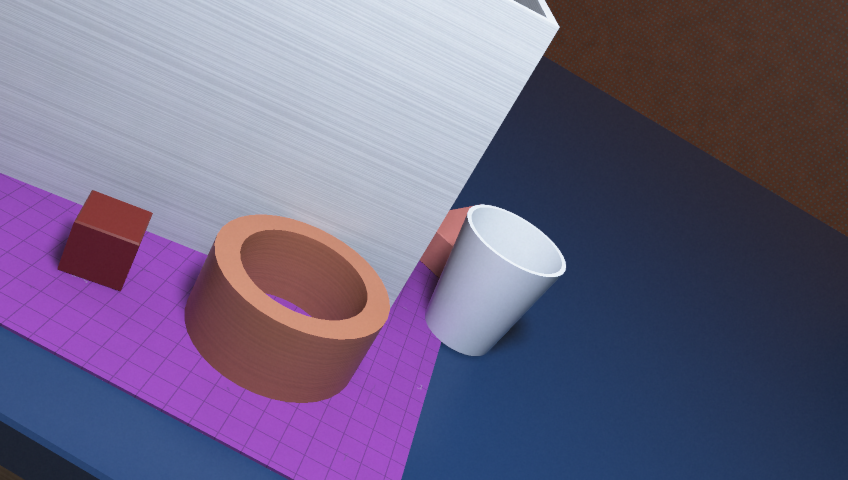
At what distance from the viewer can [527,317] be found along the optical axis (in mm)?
661

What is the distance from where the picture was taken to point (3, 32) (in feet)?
1.477

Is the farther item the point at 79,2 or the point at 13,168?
the point at 13,168

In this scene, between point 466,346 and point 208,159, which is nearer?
point 208,159

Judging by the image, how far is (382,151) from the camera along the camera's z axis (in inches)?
19.35

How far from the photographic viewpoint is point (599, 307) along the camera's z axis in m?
0.739

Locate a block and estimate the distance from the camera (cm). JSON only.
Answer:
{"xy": [104, 240], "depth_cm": 44.1}

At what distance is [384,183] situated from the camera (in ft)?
1.647

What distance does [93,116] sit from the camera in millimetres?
476

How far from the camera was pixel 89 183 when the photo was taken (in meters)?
0.497

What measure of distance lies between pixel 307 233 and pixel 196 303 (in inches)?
3.23

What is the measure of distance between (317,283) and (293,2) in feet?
0.547

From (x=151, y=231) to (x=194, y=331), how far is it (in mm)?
92

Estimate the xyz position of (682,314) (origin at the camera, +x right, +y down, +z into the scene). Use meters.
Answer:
(0.248, 0.072, 0.815)

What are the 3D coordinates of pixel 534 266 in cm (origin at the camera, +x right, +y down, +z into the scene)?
(7.6, 1.8, 58.7)

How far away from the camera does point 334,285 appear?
51.0 cm

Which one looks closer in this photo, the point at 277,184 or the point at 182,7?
the point at 182,7

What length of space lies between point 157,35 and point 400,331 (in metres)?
0.236
